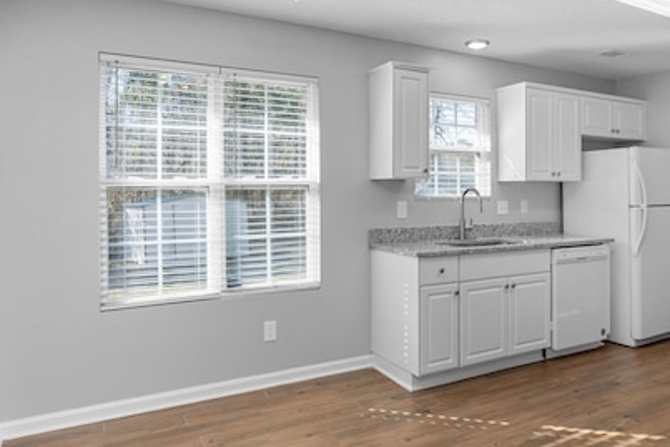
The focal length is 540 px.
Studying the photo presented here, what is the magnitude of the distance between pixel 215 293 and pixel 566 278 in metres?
2.67

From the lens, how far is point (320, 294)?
3.97m

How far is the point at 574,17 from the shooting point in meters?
3.49

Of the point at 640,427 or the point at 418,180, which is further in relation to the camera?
the point at 418,180

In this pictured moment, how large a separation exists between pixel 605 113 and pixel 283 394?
3.78 metres

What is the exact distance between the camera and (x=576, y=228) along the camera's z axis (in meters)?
4.91

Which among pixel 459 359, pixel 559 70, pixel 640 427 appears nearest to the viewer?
pixel 640 427

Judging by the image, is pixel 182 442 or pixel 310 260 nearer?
pixel 182 442

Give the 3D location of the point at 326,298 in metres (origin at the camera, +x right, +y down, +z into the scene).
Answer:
(-0.05, 0.53, 3.99)

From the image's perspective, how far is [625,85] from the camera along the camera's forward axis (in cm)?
534

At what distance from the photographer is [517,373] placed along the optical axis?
3.94m

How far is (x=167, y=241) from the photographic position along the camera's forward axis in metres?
3.52

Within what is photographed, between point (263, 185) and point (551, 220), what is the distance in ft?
9.42

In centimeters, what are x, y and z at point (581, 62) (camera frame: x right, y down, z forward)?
(230, -150, 472)

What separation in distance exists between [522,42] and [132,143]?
3.00 meters

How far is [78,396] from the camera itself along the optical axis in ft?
10.9

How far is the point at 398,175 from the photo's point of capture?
3.84 meters

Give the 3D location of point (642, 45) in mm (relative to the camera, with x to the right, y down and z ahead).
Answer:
(2524, -1455, 4089)

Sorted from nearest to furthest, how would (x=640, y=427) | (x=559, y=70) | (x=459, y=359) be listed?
1. (x=640, y=427)
2. (x=459, y=359)
3. (x=559, y=70)

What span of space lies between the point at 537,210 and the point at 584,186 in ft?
1.56

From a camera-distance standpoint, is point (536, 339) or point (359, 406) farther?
point (536, 339)

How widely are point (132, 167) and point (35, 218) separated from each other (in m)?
0.57

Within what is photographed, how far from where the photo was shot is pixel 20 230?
3.14m
